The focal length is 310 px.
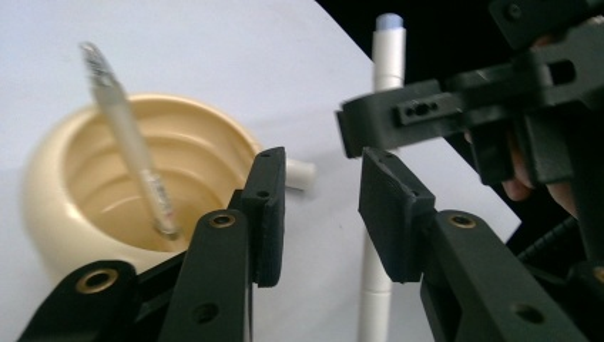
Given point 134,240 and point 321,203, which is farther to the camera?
point 321,203

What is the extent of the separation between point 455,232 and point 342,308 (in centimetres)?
19.2

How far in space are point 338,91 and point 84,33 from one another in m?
0.282

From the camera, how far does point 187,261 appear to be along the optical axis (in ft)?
0.198

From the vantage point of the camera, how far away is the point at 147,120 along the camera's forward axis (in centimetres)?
15.3

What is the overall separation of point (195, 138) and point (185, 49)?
0.203m

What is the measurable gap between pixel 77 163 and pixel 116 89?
4.0cm

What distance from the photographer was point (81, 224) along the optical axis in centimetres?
10.3

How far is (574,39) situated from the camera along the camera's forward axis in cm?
9.8

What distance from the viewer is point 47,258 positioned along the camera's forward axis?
0.107m

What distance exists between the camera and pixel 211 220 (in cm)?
7.3

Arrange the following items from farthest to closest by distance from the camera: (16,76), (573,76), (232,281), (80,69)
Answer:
1. (80,69)
2. (16,76)
3. (573,76)
4. (232,281)

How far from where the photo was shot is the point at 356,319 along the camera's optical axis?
0.236 meters

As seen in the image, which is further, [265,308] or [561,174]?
[265,308]

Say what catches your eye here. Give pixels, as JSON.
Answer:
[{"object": "clear glass tube", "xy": [128, 134]}, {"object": "cup", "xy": [79, 193]}]

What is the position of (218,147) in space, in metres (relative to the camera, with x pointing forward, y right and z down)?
(0.172, -0.046, -0.013)

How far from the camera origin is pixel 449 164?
1.425 feet

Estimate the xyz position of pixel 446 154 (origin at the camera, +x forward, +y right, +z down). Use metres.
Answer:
(0.446, 0.209, -0.024)
